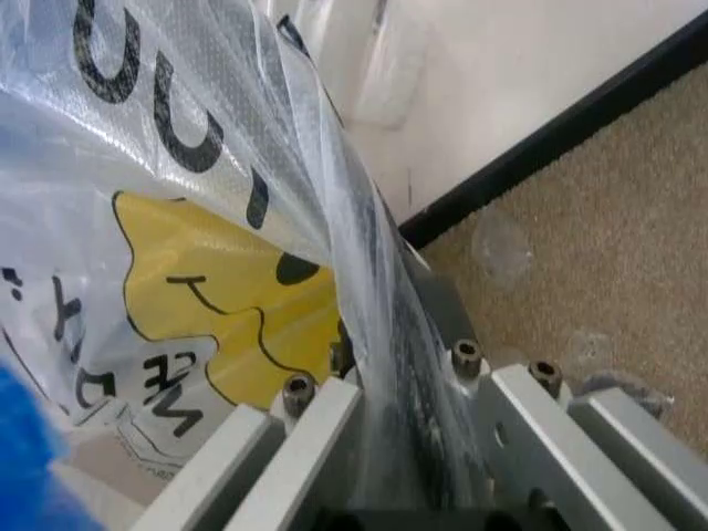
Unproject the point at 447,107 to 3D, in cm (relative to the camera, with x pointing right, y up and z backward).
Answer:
(11.4, 14.0, -41.6)

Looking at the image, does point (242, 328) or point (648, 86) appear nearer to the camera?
point (242, 328)

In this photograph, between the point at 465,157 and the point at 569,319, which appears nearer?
the point at 569,319

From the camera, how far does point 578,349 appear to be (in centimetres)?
39.4

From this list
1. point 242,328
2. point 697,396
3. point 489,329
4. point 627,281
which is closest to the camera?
point 242,328

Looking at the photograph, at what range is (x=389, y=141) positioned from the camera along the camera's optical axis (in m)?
0.437

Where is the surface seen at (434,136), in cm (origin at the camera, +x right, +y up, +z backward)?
(10.4, 12.1, -44.1)

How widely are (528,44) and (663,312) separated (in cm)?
24.8

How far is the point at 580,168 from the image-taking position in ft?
1.468

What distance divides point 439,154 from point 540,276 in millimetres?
169

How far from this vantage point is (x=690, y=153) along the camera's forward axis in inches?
15.05

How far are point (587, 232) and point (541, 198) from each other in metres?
0.066

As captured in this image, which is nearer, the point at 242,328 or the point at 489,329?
the point at 242,328

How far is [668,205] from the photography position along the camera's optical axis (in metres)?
0.382

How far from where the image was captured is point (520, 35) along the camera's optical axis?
0.367 meters

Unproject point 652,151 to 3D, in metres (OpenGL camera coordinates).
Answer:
(0.347, 0.101, -0.405)

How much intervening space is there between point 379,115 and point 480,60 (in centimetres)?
13.9

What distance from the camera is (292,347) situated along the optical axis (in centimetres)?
14.9

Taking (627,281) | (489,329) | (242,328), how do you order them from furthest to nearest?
(489,329) > (627,281) > (242,328)

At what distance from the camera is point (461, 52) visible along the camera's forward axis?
37.2 centimetres

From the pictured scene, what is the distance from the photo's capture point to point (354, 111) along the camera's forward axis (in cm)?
31.9

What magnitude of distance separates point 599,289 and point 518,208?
0.126 m

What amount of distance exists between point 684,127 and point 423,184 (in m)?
0.290
